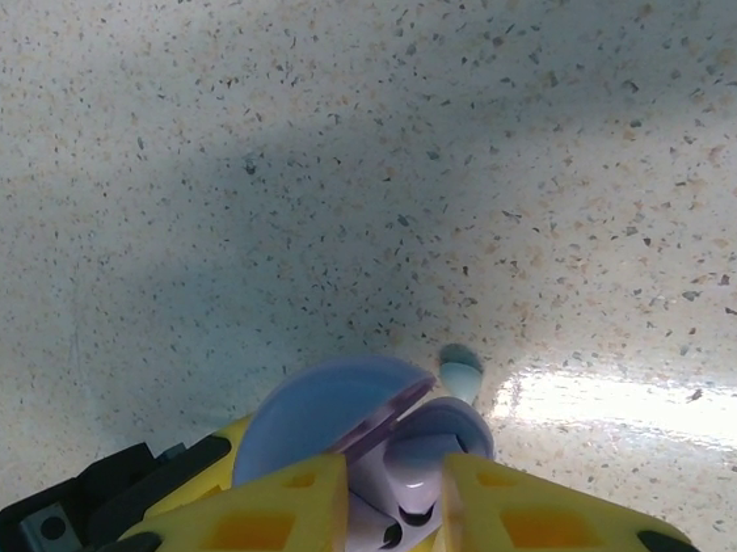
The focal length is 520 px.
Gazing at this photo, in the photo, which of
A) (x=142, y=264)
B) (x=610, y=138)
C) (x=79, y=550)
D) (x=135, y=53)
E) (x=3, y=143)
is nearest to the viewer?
(x=79, y=550)

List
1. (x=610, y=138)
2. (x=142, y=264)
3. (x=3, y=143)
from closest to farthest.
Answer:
(x=610, y=138) → (x=142, y=264) → (x=3, y=143)

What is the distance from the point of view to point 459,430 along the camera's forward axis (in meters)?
0.101

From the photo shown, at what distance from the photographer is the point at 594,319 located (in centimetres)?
16.8

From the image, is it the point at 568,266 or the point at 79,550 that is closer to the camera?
the point at 79,550

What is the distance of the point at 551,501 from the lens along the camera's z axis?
6.9 centimetres

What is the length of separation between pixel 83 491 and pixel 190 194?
0.134 m

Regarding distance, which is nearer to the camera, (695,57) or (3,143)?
(695,57)

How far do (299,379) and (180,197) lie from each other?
0.170m

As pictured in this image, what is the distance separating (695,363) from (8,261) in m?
0.373

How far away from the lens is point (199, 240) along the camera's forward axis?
0.243 metres

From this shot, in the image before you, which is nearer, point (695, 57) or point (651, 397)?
point (695, 57)

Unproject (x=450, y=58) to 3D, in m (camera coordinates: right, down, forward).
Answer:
(0.027, -0.071, 0.167)

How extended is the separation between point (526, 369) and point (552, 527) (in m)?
0.120

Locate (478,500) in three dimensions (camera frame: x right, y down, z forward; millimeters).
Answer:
(15, 31, 70)

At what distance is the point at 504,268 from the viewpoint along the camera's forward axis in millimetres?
178

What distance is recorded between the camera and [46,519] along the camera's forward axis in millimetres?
138

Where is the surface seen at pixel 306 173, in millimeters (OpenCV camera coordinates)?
(-25, -40, 205)

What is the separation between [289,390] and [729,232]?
132mm

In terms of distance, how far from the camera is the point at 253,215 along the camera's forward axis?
22.4cm

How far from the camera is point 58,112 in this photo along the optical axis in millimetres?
264

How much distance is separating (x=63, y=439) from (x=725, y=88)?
420 mm

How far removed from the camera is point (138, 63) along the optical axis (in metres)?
0.230
